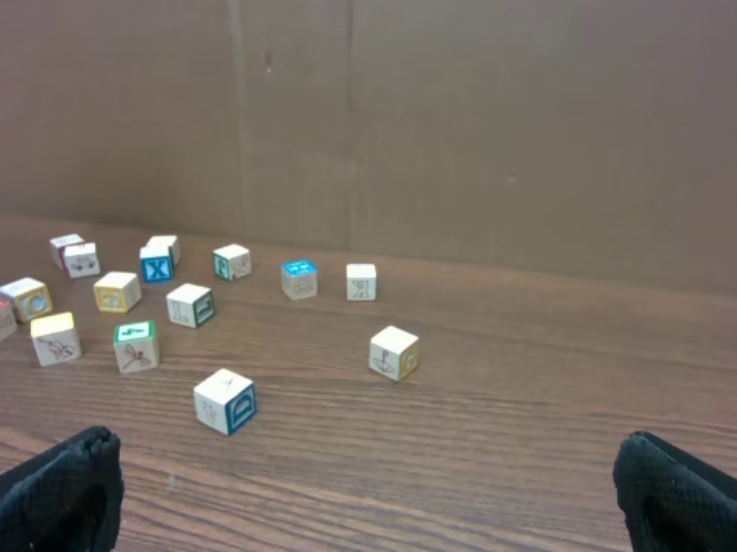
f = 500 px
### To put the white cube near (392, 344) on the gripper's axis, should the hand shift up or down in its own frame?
Down.

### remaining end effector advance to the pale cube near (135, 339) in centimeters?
27 centimeters.

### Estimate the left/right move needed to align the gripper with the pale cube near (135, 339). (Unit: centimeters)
Left by 20 centimeters.

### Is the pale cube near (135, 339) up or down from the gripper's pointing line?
Down.

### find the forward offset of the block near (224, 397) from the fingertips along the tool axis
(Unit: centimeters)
20 centimeters.

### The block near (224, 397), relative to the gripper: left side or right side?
Left.

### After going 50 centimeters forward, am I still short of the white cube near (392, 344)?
No.

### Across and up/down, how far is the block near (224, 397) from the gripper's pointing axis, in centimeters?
Left by 11 centimeters and down by 15 centimeters.

